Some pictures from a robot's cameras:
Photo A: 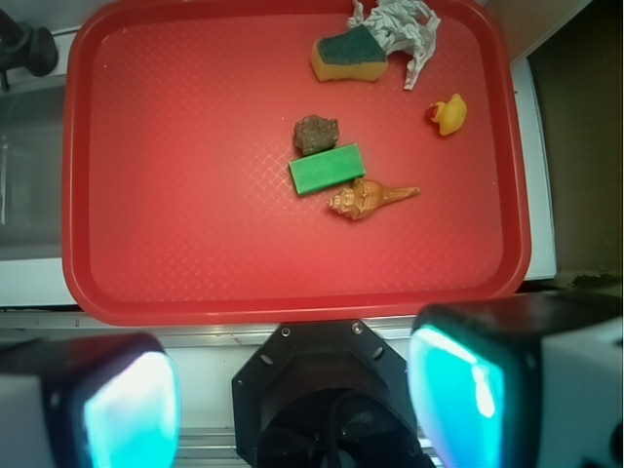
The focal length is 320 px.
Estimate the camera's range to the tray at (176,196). 11.3 in.
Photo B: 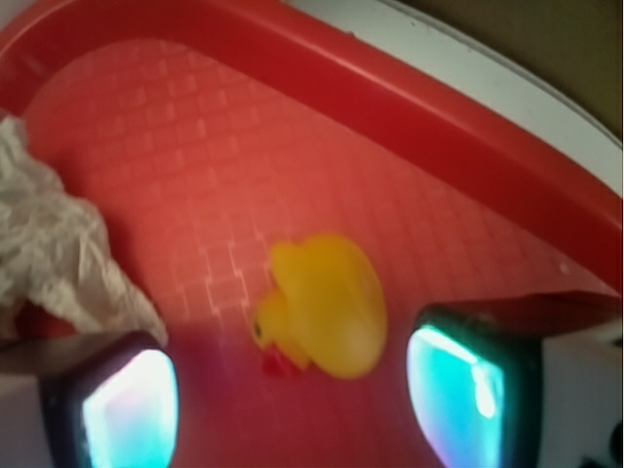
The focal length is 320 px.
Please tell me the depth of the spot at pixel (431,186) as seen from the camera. 3.8 in.
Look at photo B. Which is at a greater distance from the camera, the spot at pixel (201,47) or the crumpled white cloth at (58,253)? The spot at pixel (201,47).
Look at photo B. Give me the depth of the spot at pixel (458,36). 4.2 in.
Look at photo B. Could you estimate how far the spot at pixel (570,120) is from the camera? 4.1 in.
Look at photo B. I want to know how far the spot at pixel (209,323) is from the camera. 3.4 in.
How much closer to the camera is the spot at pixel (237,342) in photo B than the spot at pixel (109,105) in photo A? 8.1 in.
